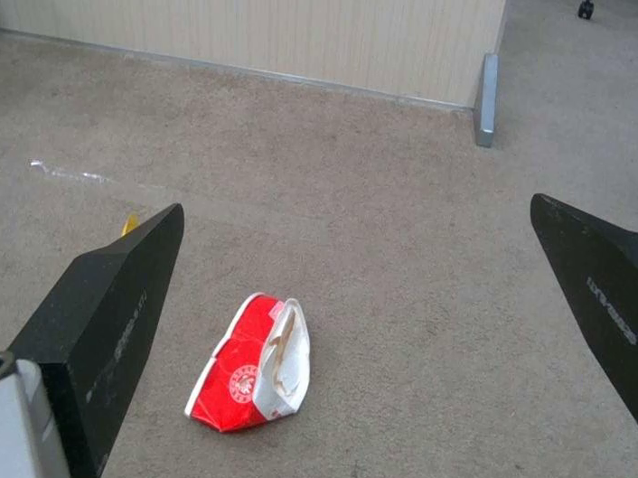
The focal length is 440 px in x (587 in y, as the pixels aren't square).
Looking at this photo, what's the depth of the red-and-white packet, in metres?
Approximately 0.483m

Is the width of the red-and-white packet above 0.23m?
No

